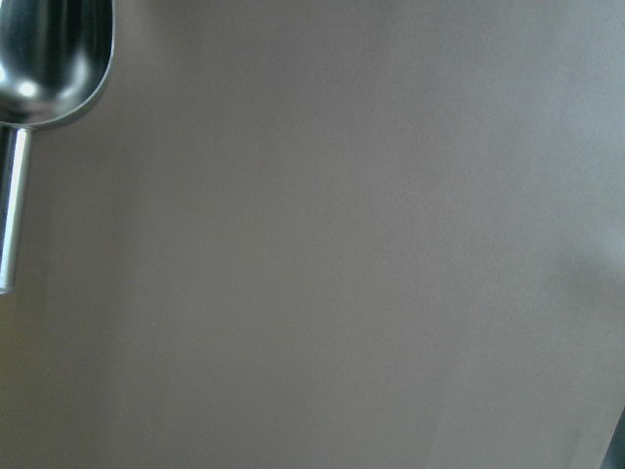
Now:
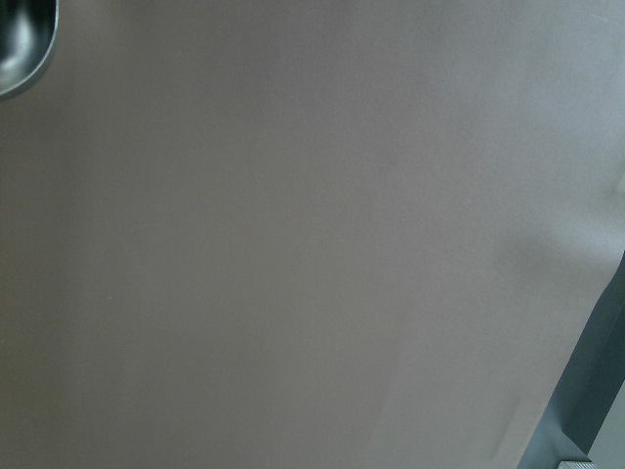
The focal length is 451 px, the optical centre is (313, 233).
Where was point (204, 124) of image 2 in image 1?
[247, 148]
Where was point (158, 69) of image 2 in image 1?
[204, 97]
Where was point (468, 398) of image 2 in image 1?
[524, 432]
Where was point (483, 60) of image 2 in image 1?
[522, 76]
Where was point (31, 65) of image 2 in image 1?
[86, 94]
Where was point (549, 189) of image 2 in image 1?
[598, 205]
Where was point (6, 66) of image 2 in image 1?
[62, 96]
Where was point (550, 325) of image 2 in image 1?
[608, 351]
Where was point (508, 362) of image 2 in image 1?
[565, 391]
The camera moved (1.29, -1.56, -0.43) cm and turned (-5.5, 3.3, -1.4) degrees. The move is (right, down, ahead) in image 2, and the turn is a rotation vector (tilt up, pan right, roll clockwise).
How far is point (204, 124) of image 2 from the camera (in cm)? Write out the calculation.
Match in image 1: (247, 148)
Lens distortion: small
Without the rotation = (247, 148) rotated by (5.5, -3.3, 1.4) degrees = (221, 99)
Parallax in y = 99 − 124 = -25 px
Pixels from centre = 99 − 233 = -134 px
Depth = (focal length × move down − pixels from centre × move ahead) ÷ parallax = (451 × (-1.56) − (-134) × (-0.43)) ÷ (-25) = (-703.56 − 57.62) ÷ (-25) = -761.18 ÷ (-25) = 30.4 cm
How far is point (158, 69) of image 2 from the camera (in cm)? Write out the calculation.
Match in image 1: (204, 97)
Lens distortion: small
Without the rotation = (204, 97) rotated by (5.5, -3.3, 1.4) degrees = (176, 42)
Parallax in y = 42 − 69 = -27 px
Pixels from centre = 42 − 233 = -191 px
Depth = (focal length × move down − pixels from centre × move ahead) ÷ parallax = (451 × (-1.56) − (-191) × (-0.43)) ÷ (-27) = (-703.56 − 82.13) ÷ (-27) = -785.69 ÷ (-27) = 29.1 cm
